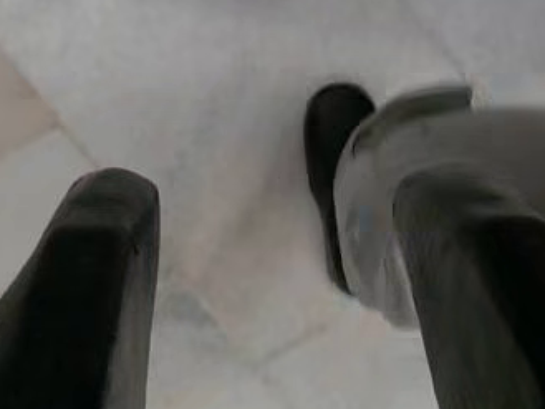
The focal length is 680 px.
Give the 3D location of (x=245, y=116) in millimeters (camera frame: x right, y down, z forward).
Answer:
(-24, -81, 617)

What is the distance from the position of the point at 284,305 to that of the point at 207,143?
16.9 cm

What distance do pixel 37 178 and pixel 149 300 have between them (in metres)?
0.575

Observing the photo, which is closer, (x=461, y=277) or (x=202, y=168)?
(x=461, y=277)

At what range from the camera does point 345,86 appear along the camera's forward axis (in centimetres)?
60.9

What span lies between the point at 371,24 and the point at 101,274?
22.46 inches

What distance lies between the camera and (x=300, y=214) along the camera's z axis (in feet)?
2.076

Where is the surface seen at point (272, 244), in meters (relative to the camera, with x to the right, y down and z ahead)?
(0.000, 0.036, 0.638)

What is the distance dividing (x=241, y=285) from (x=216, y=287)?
0.078ft

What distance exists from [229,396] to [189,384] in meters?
0.040

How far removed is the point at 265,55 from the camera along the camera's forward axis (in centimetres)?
60.7

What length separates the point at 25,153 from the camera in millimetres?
623

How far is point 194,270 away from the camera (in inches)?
25.36

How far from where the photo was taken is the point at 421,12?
0.602m

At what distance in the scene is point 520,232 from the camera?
0.077 m

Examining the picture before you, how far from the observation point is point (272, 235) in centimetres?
63.7

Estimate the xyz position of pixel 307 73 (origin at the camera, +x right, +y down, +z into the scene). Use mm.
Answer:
(31, -119, 610)

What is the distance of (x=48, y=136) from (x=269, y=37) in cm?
22.5

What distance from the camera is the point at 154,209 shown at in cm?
9.7

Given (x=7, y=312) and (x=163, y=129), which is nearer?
(x=7, y=312)

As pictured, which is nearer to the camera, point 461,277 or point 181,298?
point 461,277
